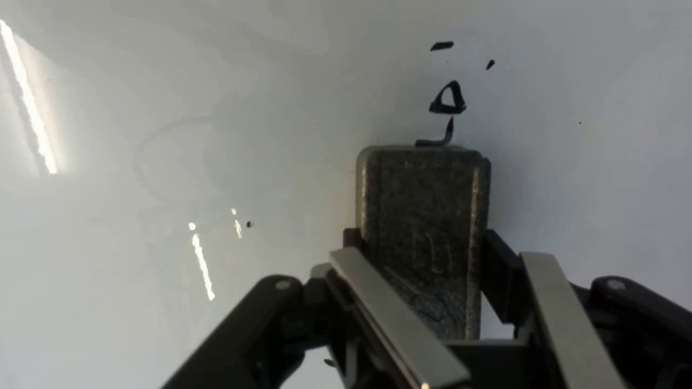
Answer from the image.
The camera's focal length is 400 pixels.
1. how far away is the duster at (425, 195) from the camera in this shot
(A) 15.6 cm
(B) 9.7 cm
A
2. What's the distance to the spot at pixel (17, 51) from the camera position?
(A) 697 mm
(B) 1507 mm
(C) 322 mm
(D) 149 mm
D
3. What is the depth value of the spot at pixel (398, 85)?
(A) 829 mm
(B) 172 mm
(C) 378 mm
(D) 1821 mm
B
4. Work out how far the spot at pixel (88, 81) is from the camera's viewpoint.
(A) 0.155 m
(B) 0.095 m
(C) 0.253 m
A
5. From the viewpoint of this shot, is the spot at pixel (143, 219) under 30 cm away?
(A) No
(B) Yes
B
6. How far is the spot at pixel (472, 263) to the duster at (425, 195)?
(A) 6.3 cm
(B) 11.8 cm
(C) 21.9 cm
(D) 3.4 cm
D
